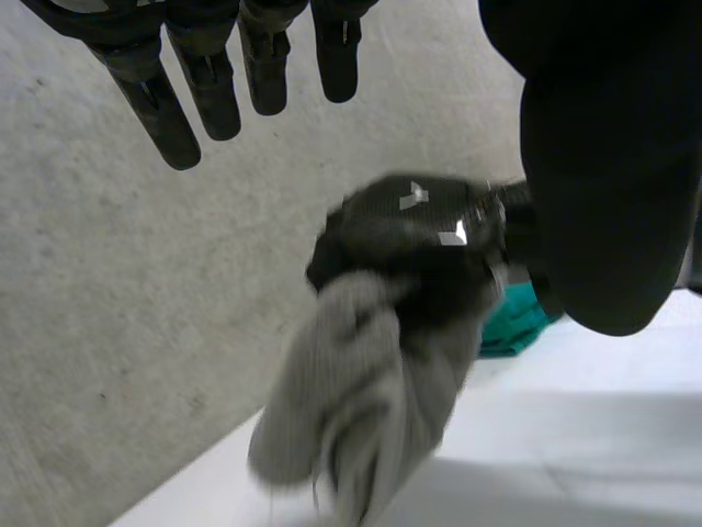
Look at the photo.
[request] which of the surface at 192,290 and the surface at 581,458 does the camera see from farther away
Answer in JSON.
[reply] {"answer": "surface at 192,290"}
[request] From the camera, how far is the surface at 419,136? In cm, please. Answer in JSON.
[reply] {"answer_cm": 133.7}
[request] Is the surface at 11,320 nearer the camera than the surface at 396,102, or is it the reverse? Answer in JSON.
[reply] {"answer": "surface at 11,320"}
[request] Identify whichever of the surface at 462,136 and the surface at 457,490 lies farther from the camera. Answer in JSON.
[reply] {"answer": "surface at 462,136"}
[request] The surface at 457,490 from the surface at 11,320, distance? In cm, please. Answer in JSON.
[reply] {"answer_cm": 53.7}
